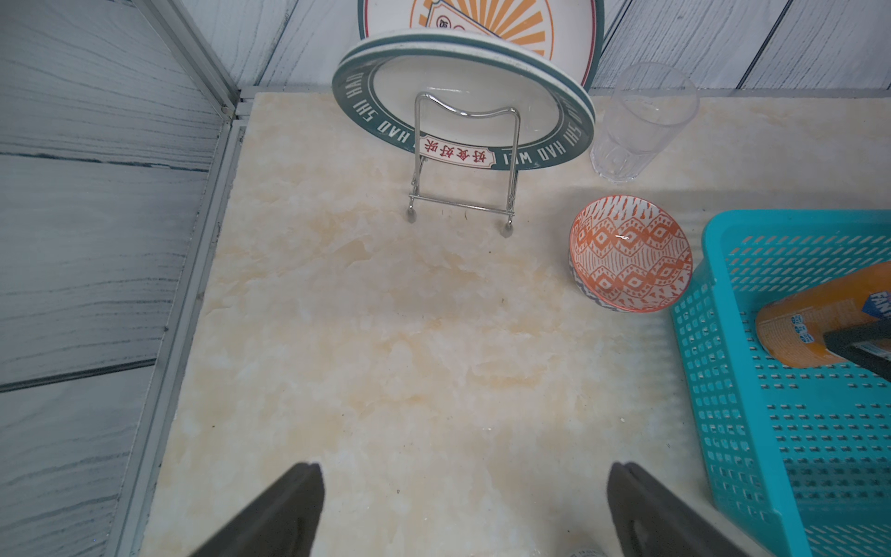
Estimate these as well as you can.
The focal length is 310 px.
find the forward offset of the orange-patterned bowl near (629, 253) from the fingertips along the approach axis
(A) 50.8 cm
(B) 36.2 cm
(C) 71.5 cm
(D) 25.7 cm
D
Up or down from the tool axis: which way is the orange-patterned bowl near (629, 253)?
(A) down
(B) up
A
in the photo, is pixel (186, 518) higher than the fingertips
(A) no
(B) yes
A
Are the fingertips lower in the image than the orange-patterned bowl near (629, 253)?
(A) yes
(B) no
A
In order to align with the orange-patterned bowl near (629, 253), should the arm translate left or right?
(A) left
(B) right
B
